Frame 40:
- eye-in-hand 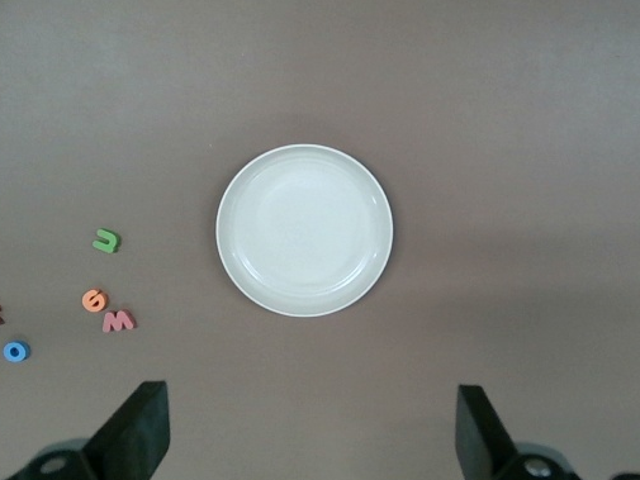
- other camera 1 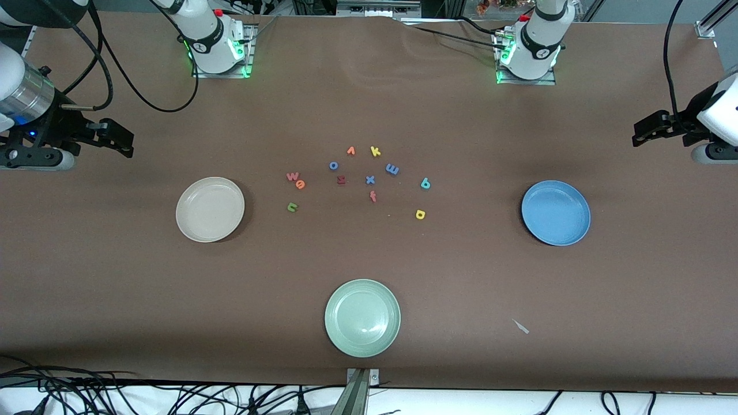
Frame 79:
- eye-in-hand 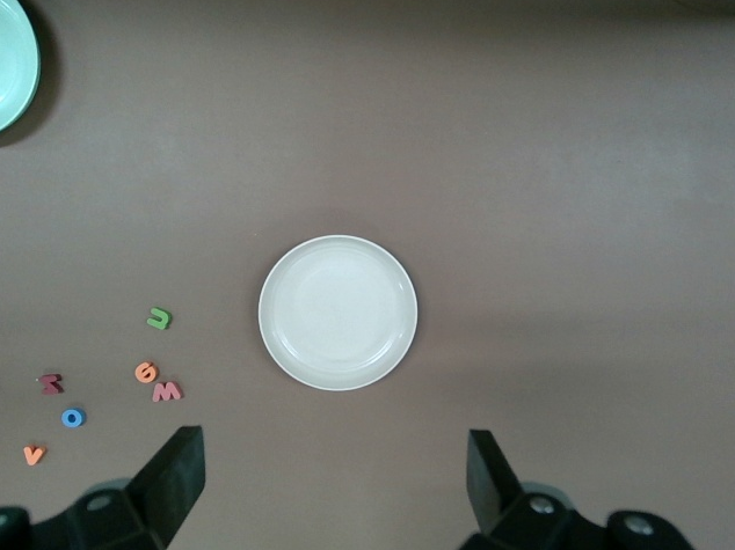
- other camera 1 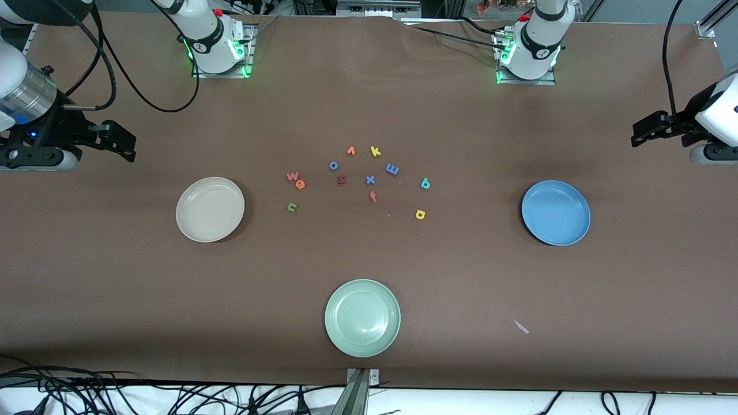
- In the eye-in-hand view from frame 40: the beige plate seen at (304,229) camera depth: 0.574m.
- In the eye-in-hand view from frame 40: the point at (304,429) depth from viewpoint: 0.635m.
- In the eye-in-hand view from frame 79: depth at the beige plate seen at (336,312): 0.581m.
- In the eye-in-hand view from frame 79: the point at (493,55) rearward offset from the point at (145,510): 0.443m.
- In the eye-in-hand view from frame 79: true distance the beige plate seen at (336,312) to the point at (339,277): 0.046m.
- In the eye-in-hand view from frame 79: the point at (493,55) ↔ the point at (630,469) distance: 0.596m.
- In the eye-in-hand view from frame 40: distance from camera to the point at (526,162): 0.559m.
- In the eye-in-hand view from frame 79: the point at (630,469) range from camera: 0.628m.
